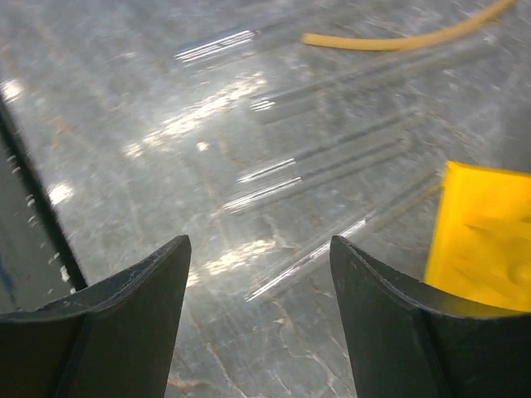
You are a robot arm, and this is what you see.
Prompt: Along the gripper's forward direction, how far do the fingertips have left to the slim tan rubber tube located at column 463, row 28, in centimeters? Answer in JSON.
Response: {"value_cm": 16.0}

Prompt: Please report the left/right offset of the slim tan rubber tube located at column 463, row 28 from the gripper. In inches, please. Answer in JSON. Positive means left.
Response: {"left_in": -5.7}

